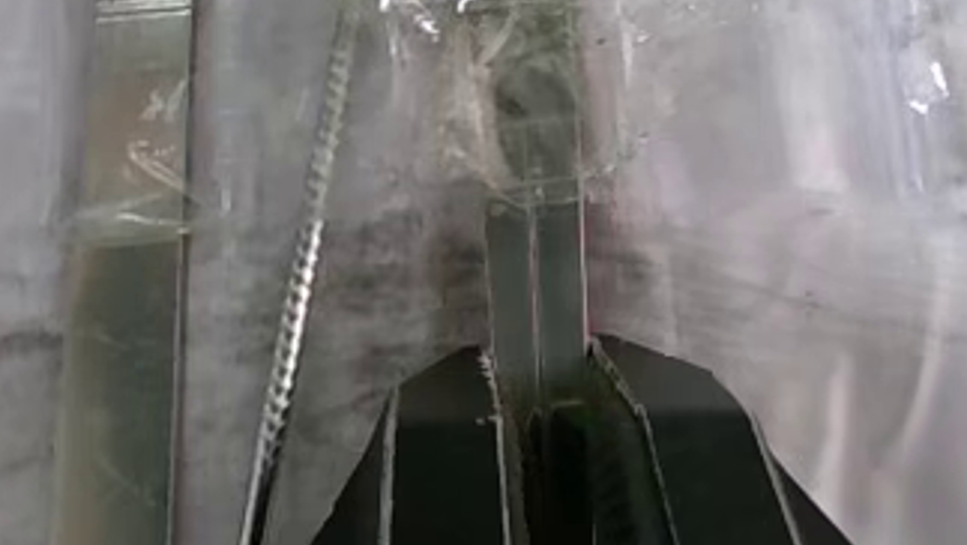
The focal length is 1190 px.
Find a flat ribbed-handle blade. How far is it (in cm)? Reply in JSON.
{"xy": [133, 160], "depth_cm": 12.5}
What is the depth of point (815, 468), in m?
0.114
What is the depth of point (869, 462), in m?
0.114
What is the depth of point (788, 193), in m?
0.117
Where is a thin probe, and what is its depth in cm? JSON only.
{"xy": [303, 279], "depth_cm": 12.0}
